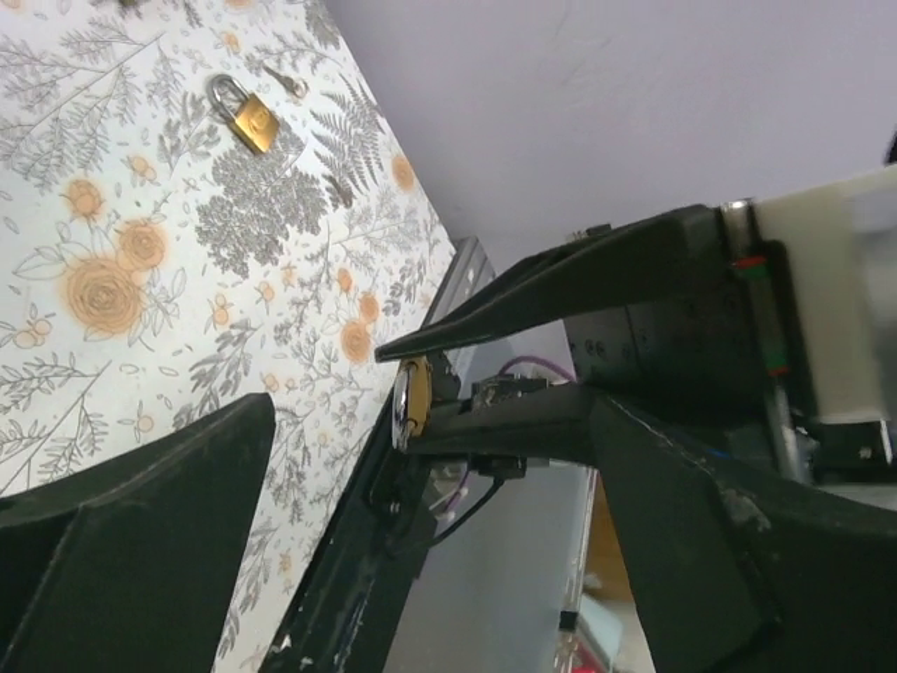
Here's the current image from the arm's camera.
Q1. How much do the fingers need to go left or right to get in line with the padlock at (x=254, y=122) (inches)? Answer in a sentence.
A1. Measured sideways from the fingers, the position of the padlock at (x=254, y=122) is 5.5 inches to the left.

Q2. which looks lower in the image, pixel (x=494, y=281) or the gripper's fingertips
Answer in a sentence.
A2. In the image, the gripper's fingertips appear lower than pixel (x=494, y=281).

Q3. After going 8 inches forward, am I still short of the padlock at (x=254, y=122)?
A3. yes

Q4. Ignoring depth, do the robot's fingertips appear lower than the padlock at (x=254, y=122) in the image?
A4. Yes.

